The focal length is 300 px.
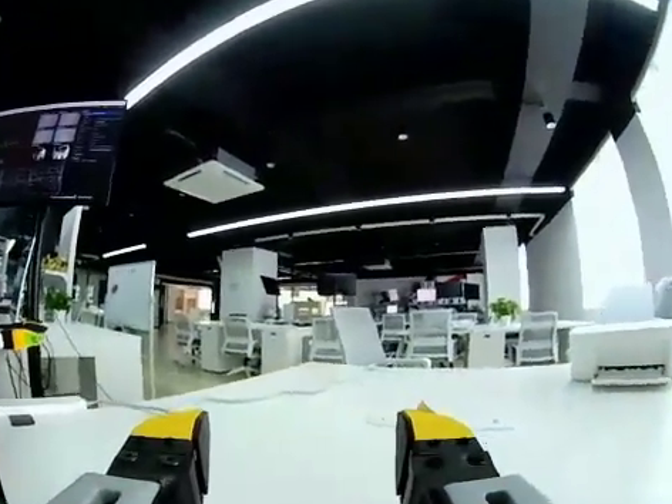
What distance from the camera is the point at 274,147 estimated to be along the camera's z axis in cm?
317.4

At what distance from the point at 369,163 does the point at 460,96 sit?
150.4 centimetres

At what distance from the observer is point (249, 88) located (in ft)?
7.352

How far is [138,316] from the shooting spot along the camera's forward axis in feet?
6.856

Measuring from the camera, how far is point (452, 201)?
4584 mm

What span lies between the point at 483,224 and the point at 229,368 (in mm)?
5075

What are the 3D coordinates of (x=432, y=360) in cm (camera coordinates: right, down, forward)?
(100.5, 108.6, 281.5)

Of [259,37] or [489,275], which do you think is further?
[489,275]

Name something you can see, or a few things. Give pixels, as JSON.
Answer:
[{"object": "printer", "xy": [628, 349]}]

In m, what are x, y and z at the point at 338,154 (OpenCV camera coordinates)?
(0.042, -1.138, 3.376)

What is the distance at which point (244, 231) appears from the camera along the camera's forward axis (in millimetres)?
5045

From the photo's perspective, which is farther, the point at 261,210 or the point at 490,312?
the point at 261,210

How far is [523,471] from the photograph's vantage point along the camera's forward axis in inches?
10.16

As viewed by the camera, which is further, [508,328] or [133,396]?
[508,328]

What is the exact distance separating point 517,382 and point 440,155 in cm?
312.0

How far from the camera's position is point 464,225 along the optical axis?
5.331m

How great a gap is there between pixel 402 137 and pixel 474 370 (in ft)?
8.160

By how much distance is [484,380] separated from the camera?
791mm
